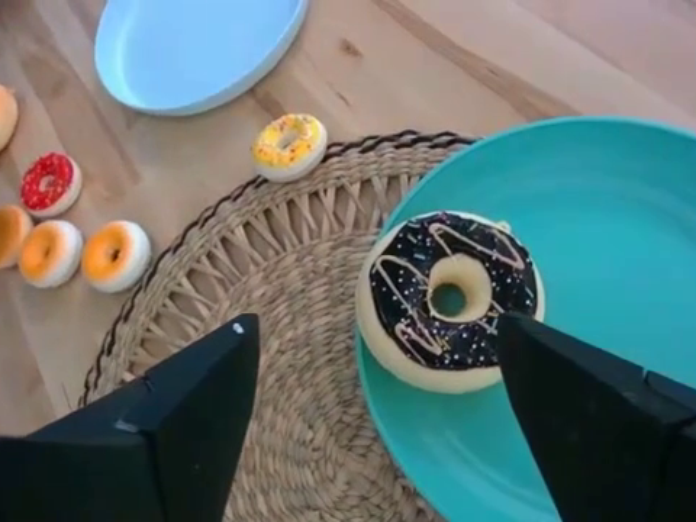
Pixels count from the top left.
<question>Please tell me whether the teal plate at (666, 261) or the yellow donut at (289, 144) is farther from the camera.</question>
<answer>It's the yellow donut.</answer>
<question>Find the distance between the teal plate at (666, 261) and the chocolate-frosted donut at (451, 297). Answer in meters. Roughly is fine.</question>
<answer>I'd say 0.10 m.</answer>
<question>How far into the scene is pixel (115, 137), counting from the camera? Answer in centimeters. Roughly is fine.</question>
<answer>Close to 36 cm.</answer>
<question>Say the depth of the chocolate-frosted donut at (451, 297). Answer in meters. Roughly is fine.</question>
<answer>About 0.22 m from the camera.</answer>
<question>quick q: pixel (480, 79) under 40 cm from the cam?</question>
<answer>yes</answer>
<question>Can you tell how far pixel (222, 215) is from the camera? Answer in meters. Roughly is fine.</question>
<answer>Maybe 0.30 m.</answer>
